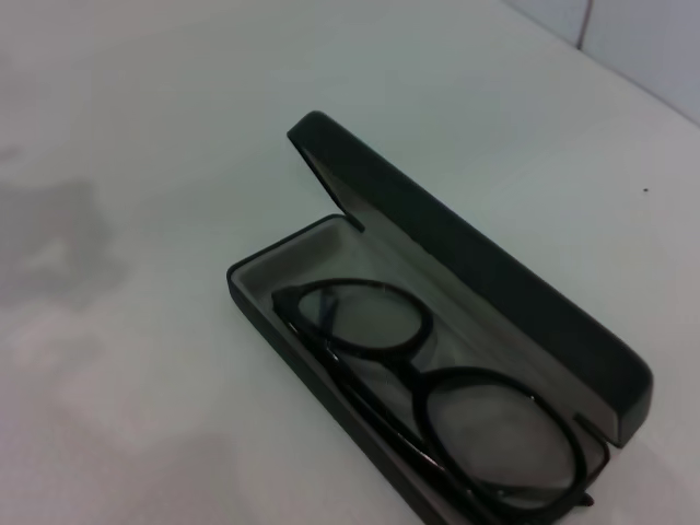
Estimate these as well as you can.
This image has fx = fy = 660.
[request] How far away does point (633, 91) sit from the point where this was shot in m? Format: JSON
[reply] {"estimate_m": 0.408}
[request] In this photo, does point (363, 485) lie less than 0.1 m from the point the shot was taken from? Format: JSON
[reply] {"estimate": false}
[request] What depth does the camera see point (240, 31) at in m? Format: JSON
[reply] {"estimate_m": 0.443}
[request] depth of point (212, 260)
Measure in m. Format: JSON
[reply] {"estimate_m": 0.306}
[request] Does point (32, 404) or point (616, 224) sit farther from the camera? Format: JSON
[reply] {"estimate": "point (616, 224)"}
[request] What depth would a depth sensor at the camera report for point (287, 184) in m? Format: JSON
[reply] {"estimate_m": 0.343}
[request] Please give distance of point (240, 31) from point (633, 91). Measure in m. Format: JSON
[reply] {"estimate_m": 0.254}
